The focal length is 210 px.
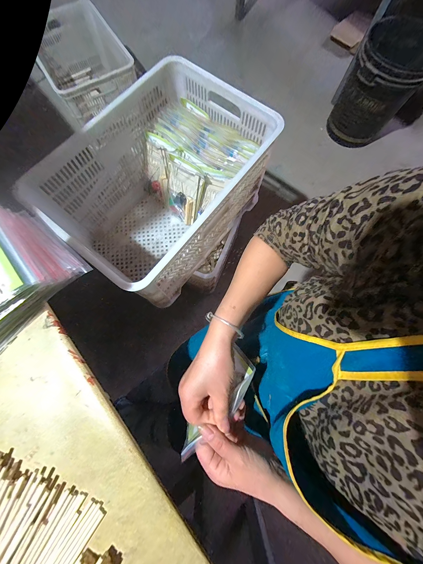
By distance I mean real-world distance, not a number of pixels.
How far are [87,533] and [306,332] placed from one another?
0.379m

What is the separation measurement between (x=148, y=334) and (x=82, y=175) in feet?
2.136

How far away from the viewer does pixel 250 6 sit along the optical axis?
1632 millimetres

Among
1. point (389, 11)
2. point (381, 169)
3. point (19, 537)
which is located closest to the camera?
point (19, 537)

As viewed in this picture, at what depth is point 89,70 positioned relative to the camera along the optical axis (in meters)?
1.413

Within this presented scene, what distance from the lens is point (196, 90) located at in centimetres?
66.6

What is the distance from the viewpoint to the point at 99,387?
1.057ft

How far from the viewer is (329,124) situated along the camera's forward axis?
1325mm

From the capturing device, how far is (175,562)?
26.6 centimetres

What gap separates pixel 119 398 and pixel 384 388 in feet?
2.583

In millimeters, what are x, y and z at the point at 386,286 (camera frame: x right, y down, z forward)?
(142, 3, 175)

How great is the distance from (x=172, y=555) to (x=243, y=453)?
0.489ft

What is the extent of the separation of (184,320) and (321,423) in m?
0.857

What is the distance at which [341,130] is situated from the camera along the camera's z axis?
4.373 ft

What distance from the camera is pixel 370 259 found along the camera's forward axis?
0.626 ft

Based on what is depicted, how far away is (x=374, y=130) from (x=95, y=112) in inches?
62.53

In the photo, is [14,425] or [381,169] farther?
[381,169]

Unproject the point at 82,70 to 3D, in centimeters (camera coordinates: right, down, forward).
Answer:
(-84.3, -138.0, 140.1)

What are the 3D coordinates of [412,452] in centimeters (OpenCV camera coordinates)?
(14.5, 12.3, 15.4)

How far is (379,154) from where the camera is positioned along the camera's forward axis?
1530 millimetres

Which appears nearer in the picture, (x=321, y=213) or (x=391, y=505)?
(x=391, y=505)

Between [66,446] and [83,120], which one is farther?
[83,120]

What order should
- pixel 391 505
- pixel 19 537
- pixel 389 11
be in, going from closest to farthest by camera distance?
pixel 391 505
pixel 19 537
pixel 389 11
